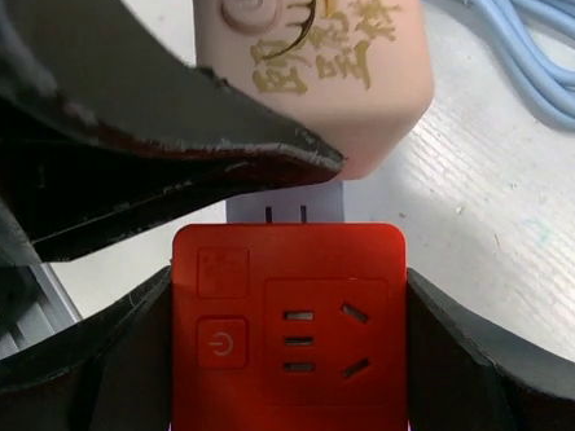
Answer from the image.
(1) I need to know: is the surface at (352,148) over 20 centimetres from the camera? (Y/N)
Solution: N.
(2) Depth to the surface at (360,312), please. Use a full sentence.
Solution: From the viewpoint of this photo, the surface at (360,312) is 12.5 centimetres away.
(3) Does the gap between the lens and the surface at (358,189) exceed 70 centimetres? (Y/N)
Solution: N.
